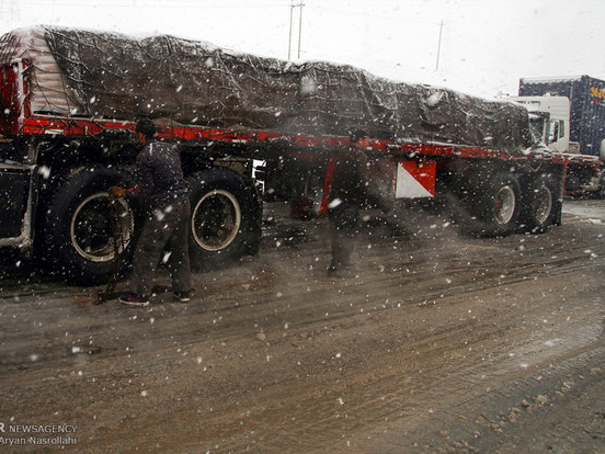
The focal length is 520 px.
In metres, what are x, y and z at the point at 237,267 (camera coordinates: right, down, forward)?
(-0.87, 0.53, 6.87)

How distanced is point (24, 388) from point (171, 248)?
214 centimetres

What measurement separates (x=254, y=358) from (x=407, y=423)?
4.41 ft

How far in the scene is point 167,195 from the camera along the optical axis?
5052 millimetres

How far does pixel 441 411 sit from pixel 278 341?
1.54 metres

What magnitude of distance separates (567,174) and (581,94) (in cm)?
392

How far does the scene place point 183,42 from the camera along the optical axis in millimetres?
6047

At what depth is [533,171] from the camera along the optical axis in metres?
11.6

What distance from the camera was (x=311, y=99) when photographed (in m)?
7.28

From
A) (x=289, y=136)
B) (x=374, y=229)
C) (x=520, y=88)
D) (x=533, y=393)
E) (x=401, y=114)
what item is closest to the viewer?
(x=533, y=393)

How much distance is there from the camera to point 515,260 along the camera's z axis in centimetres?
821

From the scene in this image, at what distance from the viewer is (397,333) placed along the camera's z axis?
15.5 feet

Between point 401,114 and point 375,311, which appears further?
point 401,114

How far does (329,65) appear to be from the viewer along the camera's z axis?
750cm

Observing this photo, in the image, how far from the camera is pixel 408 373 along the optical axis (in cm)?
389

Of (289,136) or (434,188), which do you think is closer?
(289,136)

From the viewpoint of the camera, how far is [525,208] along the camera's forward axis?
11.3 meters

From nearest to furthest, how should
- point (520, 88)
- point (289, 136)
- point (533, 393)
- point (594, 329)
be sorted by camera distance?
point (533, 393)
point (594, 329)
point (289, 136)
point (520, 88)

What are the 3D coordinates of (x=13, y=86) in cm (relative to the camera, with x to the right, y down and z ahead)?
(-285, -139, 507)

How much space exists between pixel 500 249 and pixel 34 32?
7.73m

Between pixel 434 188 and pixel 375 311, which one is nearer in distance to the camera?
pixel 375 311

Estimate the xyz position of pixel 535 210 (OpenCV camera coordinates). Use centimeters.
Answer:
(513, -37, 1151)

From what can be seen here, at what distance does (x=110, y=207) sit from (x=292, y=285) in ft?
7.27
